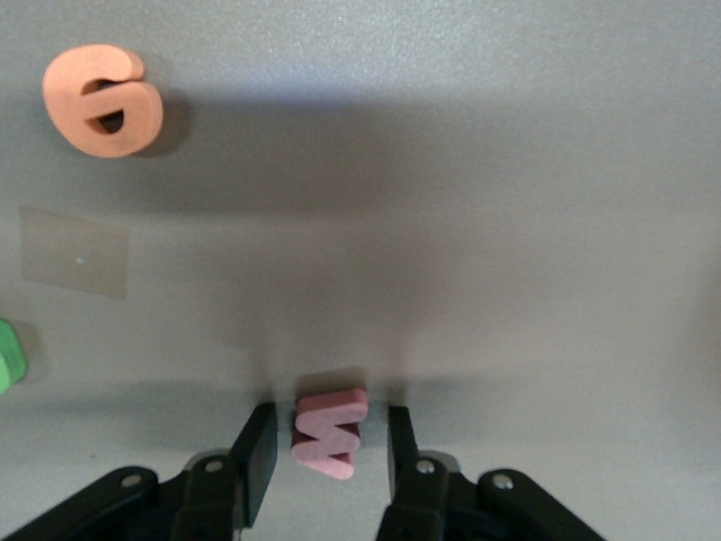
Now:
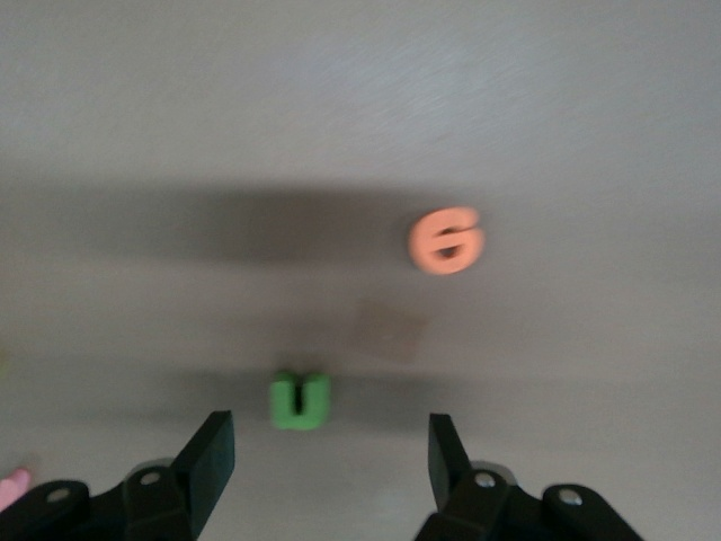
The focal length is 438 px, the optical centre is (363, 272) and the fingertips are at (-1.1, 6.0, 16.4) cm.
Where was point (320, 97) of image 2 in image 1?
out of view
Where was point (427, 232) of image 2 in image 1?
[68, 88]
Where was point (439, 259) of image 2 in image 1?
[103, 133]
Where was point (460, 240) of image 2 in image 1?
[119, 100]
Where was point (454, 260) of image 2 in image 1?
[125, 134]
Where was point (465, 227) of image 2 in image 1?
[121, 79]
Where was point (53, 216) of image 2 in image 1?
out of view
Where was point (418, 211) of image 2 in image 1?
[45, 49]
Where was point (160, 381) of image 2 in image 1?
out of view
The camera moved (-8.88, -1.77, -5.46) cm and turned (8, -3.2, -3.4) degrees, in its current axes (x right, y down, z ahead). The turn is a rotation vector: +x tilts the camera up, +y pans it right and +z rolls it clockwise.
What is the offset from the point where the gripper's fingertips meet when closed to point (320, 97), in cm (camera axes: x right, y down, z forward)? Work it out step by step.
In image 1: out of view, so can't triangulate
Depth by eye ≈ 16.4 cm
Right of the camera = (x − centre x) × depth ÷ focal length = (320 − 363) × 16.4 ÷ 438 = -1.6 cm
Down from the camera = (y − centre y) × depth ÷ focal length = (97 − 272) × 16.4 ÷ 438 = -6.6 cm
From the fingertips = (right, down, depth) − fingertips = (-1.6, -6.6, 16.4) − (-1.1, 6.0, 16.4) = (-0.5, -12.6, 0.0) cm
Is that point where the fingertips would close? no
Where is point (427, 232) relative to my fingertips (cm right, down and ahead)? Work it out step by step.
In image 1: (68, 88)
Lens distortion: small
Corrected for the turn = (68, 88) rotated by (-8, 3.2, 3.4) degrees = (124, 146)
Disparity in x = 124 − 427 = -303 px
Pixels from centre = 124 − 363 = -239 px
Depth = (focal length × move right − pixels from centre × move ahead) ÷ disparity = (438 × (-8.88) − (-239) × (-5.46)) ÷ (-303) = (-3889.44 − 1304.94) ÷ (-303) = -5194.38 ÷ (-303) = 17.1 cm
Right of the camera = (x − centre x) × depth ÷ focal length = (427 − 363) × 17.1 ÷ 438 = 2.5 cm
Down from the camera = (y − centre y) × depth ÷ focal length = (232 − 272) × 17.1 ÷ 438 = -1.6 cm
From the fingertips = (right, down, depth) − fingertips = (2.5, -1.6, 17.1) − (-1.1, 6.0, 16.4) = (3.6, -7.6, 0.7) cm
Is that point where the fingertips would close? no
